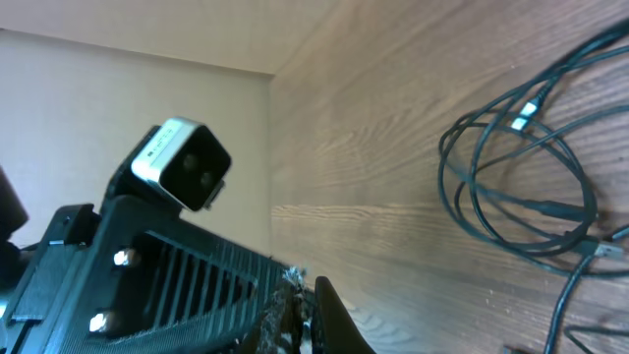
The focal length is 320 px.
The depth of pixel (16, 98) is 72.3 centimeters.
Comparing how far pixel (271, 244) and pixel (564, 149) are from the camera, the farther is pixel (271, 244).
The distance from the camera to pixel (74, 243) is 12.1 centimeters.
